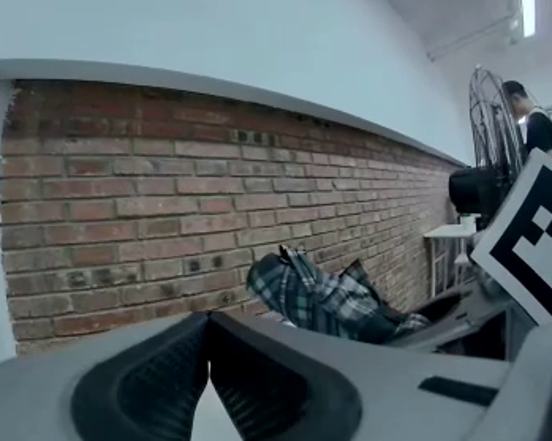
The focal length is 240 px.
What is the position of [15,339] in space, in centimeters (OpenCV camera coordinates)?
(-59.7, 32.3, 32.9)

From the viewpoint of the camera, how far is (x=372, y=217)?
1.36 metres

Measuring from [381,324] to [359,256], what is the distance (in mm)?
1120

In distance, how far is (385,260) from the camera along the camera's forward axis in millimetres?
1442

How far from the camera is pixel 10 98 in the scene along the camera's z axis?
311mm

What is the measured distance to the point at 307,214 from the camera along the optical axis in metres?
0.99

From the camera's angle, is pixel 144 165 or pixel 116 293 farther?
pixel 144 165

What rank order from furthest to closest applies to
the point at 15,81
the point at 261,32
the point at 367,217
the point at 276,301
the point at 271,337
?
the point at 367,217, the point at 261,32, the point at 15,81, the point at 276,301, the point at 271,337

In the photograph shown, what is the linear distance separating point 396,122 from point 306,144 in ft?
2.47

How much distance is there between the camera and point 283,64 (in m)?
0.75

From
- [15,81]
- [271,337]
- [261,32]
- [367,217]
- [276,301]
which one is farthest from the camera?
[367,217]

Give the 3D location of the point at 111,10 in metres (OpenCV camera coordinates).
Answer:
(-0.372, -0.528, 0.359)

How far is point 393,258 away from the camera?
1.52 metres

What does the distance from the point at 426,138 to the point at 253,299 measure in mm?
1882

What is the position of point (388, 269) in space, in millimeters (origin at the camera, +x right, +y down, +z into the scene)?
(690, 300, 1473)

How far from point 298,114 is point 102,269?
948mm

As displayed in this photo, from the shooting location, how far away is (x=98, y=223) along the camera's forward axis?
488 mm

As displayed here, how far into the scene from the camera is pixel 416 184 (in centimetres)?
192.9

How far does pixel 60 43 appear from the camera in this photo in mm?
293

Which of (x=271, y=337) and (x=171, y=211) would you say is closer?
(x=271, y=337)

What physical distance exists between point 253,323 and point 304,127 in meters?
1.03

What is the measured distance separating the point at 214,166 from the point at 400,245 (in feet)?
4.63

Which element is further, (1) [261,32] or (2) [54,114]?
(1) [261,32]
